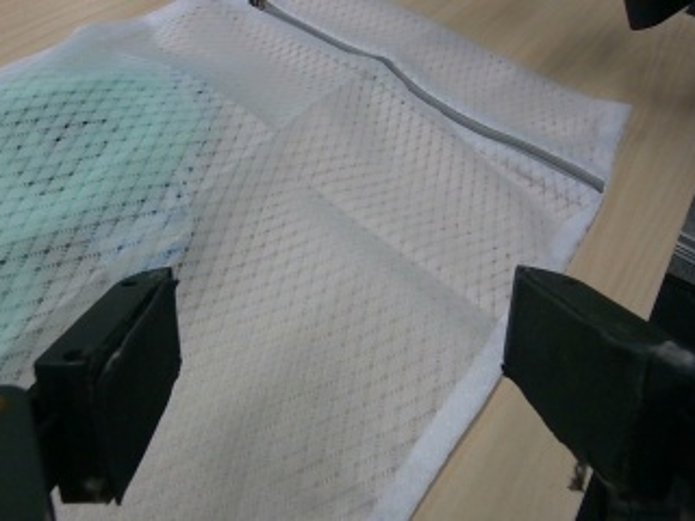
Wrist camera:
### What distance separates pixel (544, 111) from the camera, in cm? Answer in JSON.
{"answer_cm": 31.5}

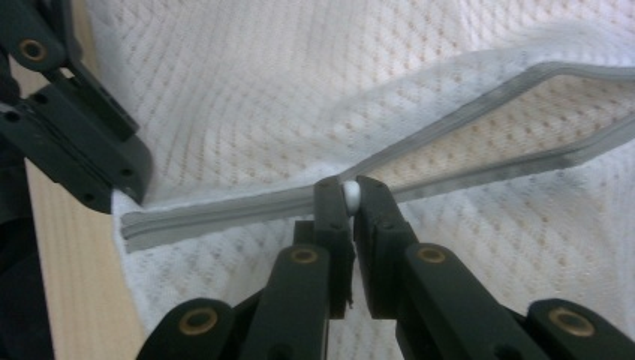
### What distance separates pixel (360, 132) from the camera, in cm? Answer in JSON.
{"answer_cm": 12.3}

